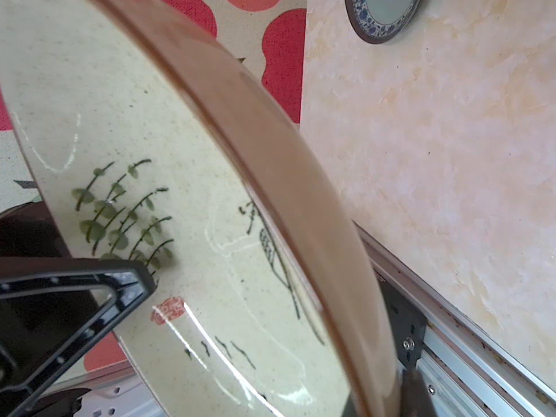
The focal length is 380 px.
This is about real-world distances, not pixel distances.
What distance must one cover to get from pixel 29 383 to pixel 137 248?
62mm

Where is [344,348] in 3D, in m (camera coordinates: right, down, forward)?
(0.011, 0.021, 0.063)

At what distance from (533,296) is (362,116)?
11.30 inches

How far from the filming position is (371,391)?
66mm

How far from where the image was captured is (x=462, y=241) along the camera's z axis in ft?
1.129

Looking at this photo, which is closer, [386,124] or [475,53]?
[475,53]

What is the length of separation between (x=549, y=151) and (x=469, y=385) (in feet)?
0.783

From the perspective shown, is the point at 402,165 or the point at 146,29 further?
the point at 402,165

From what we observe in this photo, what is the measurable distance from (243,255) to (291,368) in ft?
0.150

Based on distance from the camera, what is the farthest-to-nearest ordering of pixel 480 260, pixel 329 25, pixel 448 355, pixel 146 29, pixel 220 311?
pixel 329 25 → pixel 448 355 → pixel 480 260 → pixel 220 311 → pixel 146 29

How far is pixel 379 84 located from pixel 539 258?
10.28 inches

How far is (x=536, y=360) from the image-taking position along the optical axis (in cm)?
28.4

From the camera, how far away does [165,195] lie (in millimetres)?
172

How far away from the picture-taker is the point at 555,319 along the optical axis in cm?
26.3

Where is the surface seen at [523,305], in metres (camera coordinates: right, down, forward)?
(0.206, 0.079, 0.289)

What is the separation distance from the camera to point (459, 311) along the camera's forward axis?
363mm

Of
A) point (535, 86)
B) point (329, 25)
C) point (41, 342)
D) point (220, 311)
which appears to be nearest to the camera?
point (220, 311)

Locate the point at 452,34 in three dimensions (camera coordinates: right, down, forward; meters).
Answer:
(0.162, -0.153, 0.320)

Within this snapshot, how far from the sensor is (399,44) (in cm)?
39.4

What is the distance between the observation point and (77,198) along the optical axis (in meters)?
0.188

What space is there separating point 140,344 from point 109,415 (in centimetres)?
29.5

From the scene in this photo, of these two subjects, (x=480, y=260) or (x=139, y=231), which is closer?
(x=139, y=231)

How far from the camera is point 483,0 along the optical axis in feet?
0.928
